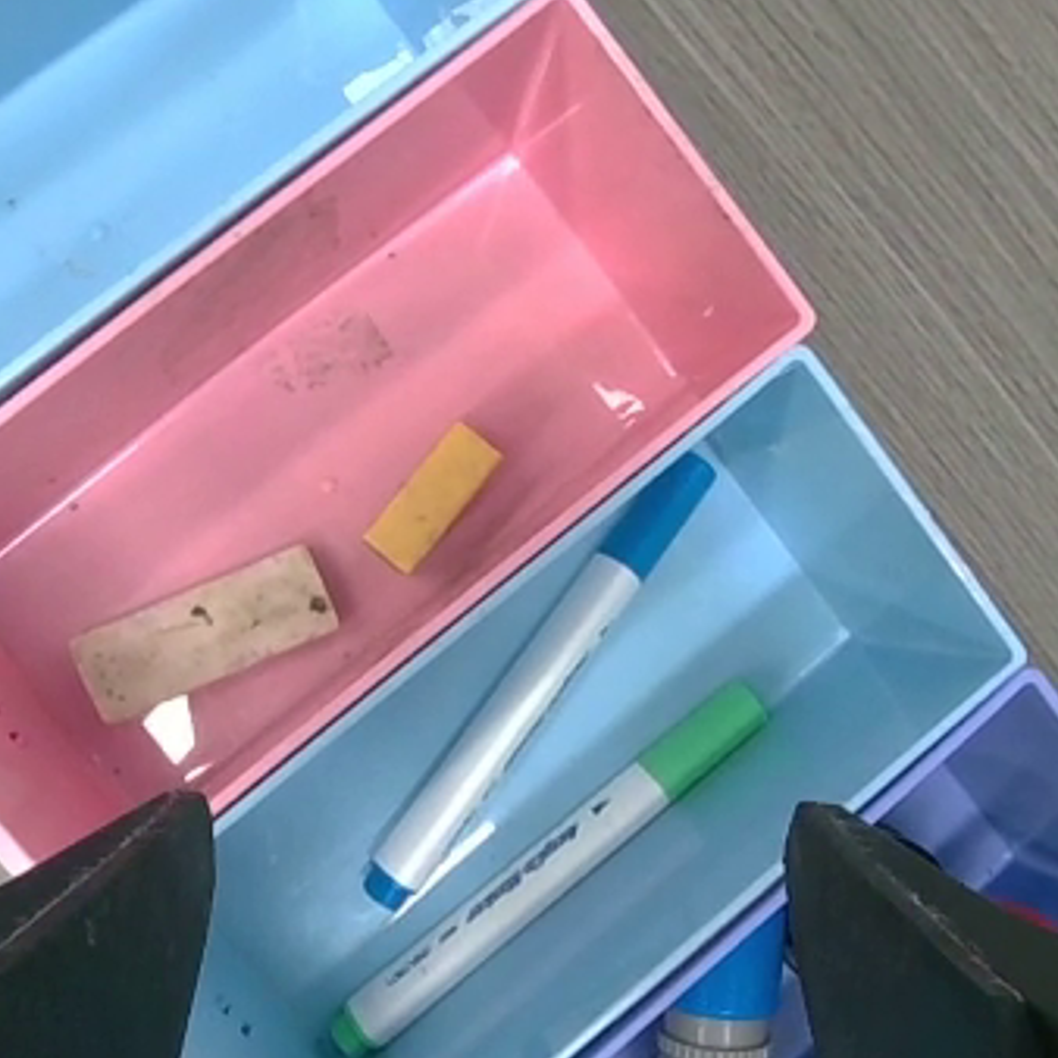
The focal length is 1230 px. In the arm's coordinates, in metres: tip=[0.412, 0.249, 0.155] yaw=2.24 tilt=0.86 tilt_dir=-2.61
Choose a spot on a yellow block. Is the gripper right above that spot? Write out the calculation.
Yellow block: at (421, 518)
Where the gripper would land: (408, 739)
Gap right in the picture ≈ 0.000 m
Gap up in the picture ≈ 0.047 m
Picture right, in the arm's axes = (cos(yaw), sin(yaw)) = (cos(2.24), sin(2.24)) = (-0.620, 0.784)
Picture up, in the arm's axes = (-sin(yaw), cos(yaw)) = (-0.784, -0.620)
Move = gap right * picture right + gap up * picture up = 0.000 * (-0.620, 0.784) + 0.047 * (-0.784, -0.620) = (-0.037, -0.029) m
Goal = tip + move = (0.412, 0.249) + (-0.037, -0.029) = (0.375, 0.220) m
Distance to move = sqrt((-0.037)^2 + (-0.029)^2) = 0.047 m
Lined up (within 0.02 m)? 0.047 >= 0.02, so no
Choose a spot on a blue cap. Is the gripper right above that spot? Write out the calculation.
Blue cap: at (377, 881)
Where the gripper would land: (408, 739)
Gap right in the picture ≈ -0.008 m
Gap up in the picture ≈ -0.031 m
Picture right, in the arm's axes = (cos(yaw), sin(yaw)) = (cos(2.24), sin(2.24)) = (-0.620, 0.784)
Picture up, in the arm's axes = (-sin(yaw), cos(yaw)) = (-0.784, -0.620)
Move = gap right * picture right + gap up * picture up = -0.008 * (-0.620, 0.784) + (-0.031) * (-0.784, -0.620) = (0.029, 0.013) m
Goal = tip + move = (0.412, 0.249) + (0.029, 0.013) = (0.441, 0.262) m
Distance to move = sqrt(0.029^2 + 0.013^2) = 0.032 m
Lined up (within 0.02 m)? 0.032 >= 0.02, so no
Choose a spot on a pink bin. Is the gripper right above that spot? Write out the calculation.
Pink bin: at (518, 261)
Where the gripper would land: (408, 739)
Gap right in the picture ≈ 0.023 m
Gap up in the picture ≈ 0.108 m
Picture right, in the arm's axes = (cos(yaw), sin(yaw)) = (cos(2.24), sin(2.24)) = (-0.620, 0.784)
Picture up, in the arm's axes = (-sin(yaw), cos(yaw)) = (-0.784, -0.620)
Move = gap right * picture right + gap up * picture up = 0.023 * (-0.620, 0.784) + 0.108 * (-0.784, -0.620) = (-0.099, -0.049) m
Goal = tip + move = (0.412, 0.249) + (-0.099, -0.049) = (0.313, 0.200) m
Distance to move = sqrt((-0.099)^2 + (-0.049)^2) = 0.110 m
Lined up (within 0.02 m)? 0.110 >= 0.02, so no
